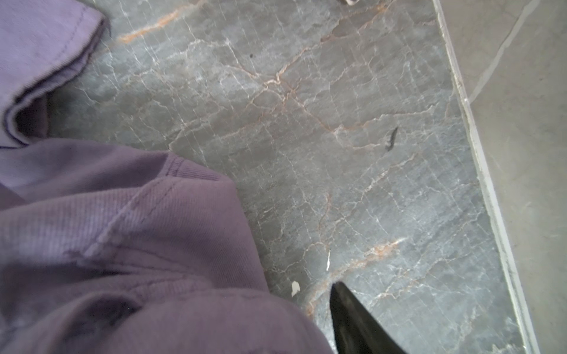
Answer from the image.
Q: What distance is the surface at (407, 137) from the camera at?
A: It's 17.9 centimetres away.
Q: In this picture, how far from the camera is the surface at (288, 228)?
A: About 16.3 centimetres from the camera.
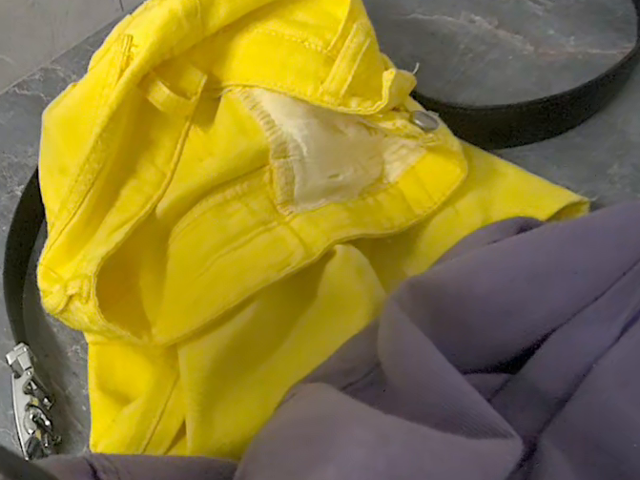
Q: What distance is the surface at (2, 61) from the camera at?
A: It's 64.9 centimetres away.
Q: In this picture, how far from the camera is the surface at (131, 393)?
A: About 36.9 centimetres from the camera.
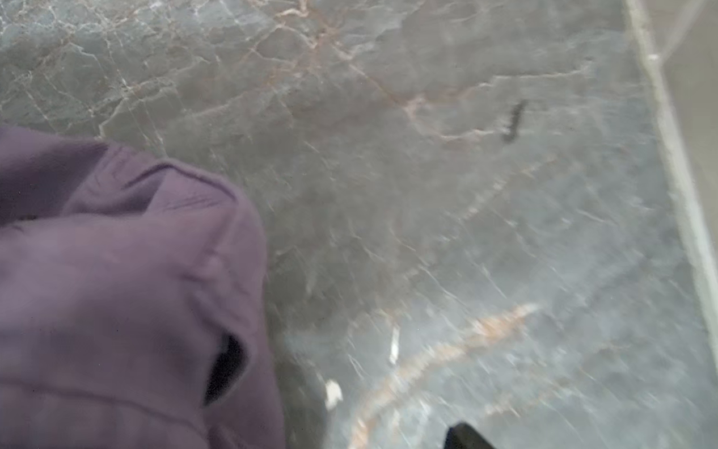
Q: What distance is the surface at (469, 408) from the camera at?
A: It's 18.1 centimetres away.
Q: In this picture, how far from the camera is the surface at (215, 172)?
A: About 15.9 centimetres from the camera.
